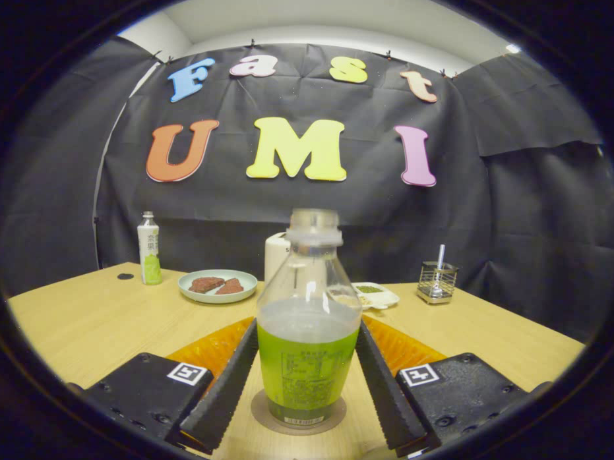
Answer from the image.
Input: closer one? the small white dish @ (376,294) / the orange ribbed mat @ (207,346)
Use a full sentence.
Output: Of the small white dish @ (376,294) and the orange ribbed mat @ (207,346), nearest the camera position is the orange ribbed mat.
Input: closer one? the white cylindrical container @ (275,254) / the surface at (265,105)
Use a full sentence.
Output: Of the white cylindrical container @ (275,254) and the surface at (265,105), nearest the camera position is the white cylindrical container @ (275,254).
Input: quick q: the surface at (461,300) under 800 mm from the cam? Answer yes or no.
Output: Yes
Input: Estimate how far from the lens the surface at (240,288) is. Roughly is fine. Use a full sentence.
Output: The camera sees the surface at (240,288) at a depth of 46 cm.
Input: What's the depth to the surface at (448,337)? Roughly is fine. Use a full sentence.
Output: Looking through the camera, the surface at (448,337) is about 25 cm away.
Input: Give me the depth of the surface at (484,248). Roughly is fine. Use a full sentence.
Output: The estimated depth of the surface at (484,248) from the camera is 69 cm.
